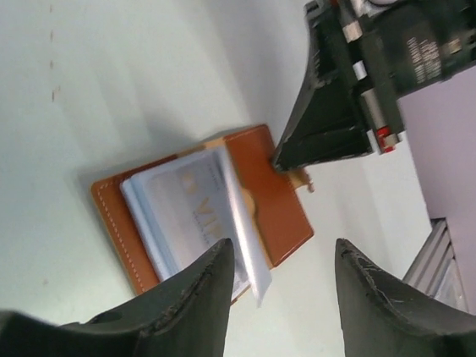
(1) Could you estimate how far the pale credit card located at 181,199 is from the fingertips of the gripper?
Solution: 9.3 cm
